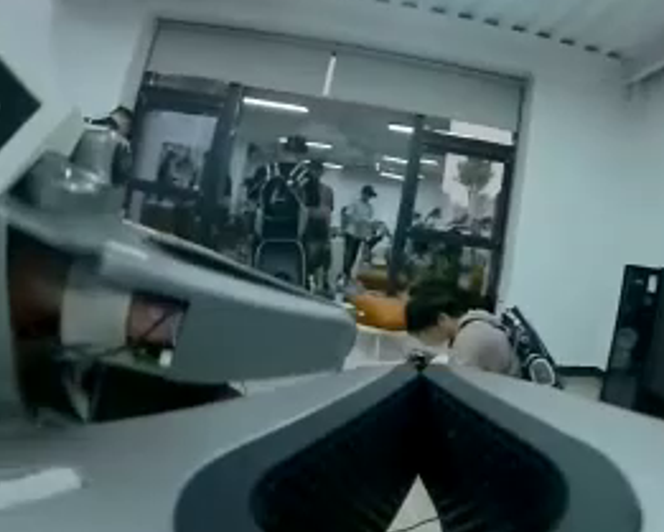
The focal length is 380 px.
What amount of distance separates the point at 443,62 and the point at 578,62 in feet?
4.030

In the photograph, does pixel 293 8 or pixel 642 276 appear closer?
pixel 642 276

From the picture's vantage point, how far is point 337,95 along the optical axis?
319.9cm

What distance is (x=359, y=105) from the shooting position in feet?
10.491

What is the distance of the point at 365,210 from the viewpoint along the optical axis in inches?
132.09

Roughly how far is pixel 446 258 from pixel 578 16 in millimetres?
2305

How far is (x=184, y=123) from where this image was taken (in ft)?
11.240

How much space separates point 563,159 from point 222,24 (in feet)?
10.719

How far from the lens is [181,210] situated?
354.7 cm

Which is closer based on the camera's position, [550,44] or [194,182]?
[550,44]

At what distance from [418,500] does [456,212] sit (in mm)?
2361

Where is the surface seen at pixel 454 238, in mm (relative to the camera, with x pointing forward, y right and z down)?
(3267, 1059, -225)

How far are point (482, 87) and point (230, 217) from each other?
2551mm

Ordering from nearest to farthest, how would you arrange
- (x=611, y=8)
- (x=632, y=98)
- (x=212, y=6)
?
(x=611, y=8) → (x=632, y=98) → (x=212, y=6)

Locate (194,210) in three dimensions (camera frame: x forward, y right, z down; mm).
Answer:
(3529, -1261, -477)

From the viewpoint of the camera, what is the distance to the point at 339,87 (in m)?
3.183

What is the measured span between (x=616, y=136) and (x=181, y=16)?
4099 millimetres

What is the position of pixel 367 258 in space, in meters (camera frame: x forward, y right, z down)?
(3.406, 0.306, -0.062)

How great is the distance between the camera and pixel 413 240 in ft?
10.916

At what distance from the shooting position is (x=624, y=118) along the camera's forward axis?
8.386 ft

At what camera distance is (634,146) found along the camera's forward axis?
2.493 metres

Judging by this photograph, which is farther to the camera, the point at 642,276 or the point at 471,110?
the point at 471,110

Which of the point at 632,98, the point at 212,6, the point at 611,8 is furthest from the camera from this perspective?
the point at 212,6
